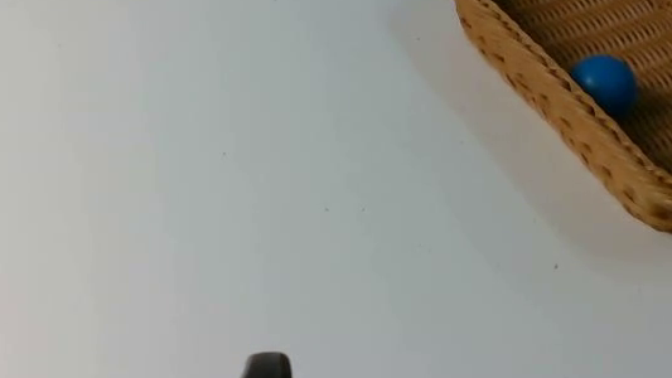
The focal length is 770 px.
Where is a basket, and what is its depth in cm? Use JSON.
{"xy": [521, 52], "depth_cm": 50.5}
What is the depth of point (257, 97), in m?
0.569
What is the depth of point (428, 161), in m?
0.513
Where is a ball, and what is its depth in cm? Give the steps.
Pixel: (605, 83)
Edges: (585, 56), (633, 105)
Apparent size = √((633 - 585)² + (105 - 56)²) = 69 px
Actual size ≈ 4.6 cm
Distance from the camera = focal length · actual size / apparent size = 770 · 4.6 / 69 = 51.3 cm
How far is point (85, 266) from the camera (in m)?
0.474
